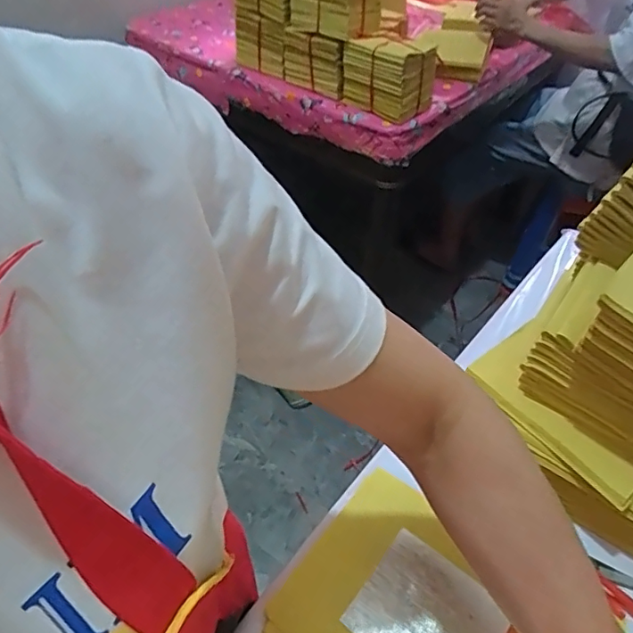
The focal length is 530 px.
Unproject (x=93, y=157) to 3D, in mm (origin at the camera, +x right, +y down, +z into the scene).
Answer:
(-73, -52, 173)

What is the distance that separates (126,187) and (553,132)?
158.4cm

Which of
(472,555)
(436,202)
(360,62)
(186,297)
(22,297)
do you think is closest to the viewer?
(22,297)

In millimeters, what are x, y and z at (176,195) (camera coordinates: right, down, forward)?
(-49, -42, 184)

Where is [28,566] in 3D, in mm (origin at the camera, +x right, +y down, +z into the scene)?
(-90, 78, 169)

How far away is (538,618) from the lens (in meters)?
0.275

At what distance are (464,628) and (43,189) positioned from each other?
0.415m

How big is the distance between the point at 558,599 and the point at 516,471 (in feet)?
0.211

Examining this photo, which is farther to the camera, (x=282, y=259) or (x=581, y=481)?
(x=581, y=481)

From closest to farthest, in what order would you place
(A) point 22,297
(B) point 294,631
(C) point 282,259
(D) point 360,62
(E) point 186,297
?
(A) point 22,297 < (E) point 186,297 < (C) point 282,259 < (B) point 294,631 < (D) point 360,62

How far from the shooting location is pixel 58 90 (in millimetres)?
172

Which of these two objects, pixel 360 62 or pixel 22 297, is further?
pixel 360 62

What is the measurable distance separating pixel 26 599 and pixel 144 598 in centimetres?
3.7

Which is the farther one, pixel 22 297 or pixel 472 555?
pixel 472 555

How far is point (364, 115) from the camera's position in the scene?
1154 millimetres

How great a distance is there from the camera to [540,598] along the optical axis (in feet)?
0.898

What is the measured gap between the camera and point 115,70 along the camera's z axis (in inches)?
7.24

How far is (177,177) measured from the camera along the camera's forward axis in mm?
184

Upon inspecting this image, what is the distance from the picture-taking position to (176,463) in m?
0.202

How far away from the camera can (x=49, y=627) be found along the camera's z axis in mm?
172

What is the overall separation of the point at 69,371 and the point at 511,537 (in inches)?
9.20

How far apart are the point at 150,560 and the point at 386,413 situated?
0.464ft

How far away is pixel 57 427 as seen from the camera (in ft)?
0.566
